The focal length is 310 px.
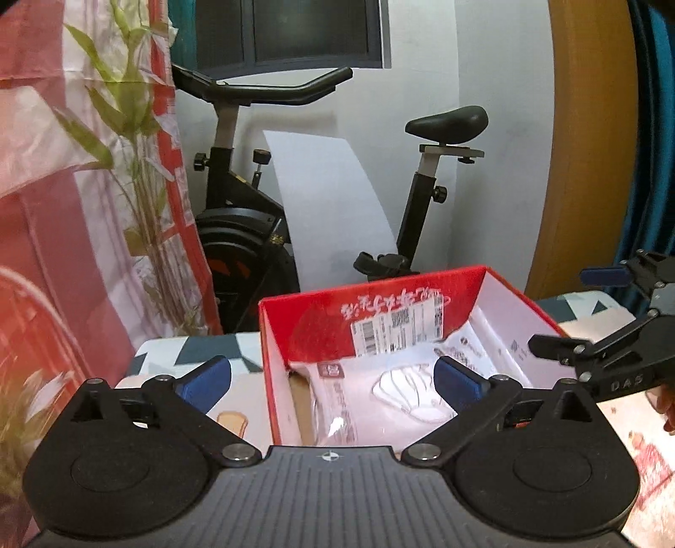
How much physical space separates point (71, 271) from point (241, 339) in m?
0.286

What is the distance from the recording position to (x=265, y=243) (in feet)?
2.890

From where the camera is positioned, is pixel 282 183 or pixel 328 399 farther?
pixel 282 183

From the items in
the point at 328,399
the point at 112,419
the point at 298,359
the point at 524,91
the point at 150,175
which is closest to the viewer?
the point at 112,419

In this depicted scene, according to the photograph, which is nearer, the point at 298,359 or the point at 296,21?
the point at 298,359

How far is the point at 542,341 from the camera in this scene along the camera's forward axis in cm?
18.3

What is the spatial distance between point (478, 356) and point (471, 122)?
636mm

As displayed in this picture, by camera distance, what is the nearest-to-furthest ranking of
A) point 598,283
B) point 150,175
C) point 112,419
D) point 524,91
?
point 112,419
point 598,283
point 150,175
point 524,91

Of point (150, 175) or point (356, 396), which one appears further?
point (150, 175)

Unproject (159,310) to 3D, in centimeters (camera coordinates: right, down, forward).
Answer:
(-33.6, 5.1, 55.3)

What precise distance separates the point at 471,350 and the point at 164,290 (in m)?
0.564

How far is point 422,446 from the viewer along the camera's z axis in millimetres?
61

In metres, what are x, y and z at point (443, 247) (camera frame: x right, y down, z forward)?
(0.481, -0.155, 1.281)

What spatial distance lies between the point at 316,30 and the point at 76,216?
1132 mm

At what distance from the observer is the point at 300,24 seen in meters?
0.914

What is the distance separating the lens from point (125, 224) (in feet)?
1.448

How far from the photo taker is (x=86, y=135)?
0.308 meters

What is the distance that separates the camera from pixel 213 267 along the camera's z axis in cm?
91.6

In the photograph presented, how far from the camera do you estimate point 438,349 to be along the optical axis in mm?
406

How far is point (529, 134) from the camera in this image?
642 mm

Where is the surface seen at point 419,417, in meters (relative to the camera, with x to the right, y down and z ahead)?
(0.093, 0.139, 0.298)

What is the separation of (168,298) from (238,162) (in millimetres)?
595

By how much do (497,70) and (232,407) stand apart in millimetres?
1082
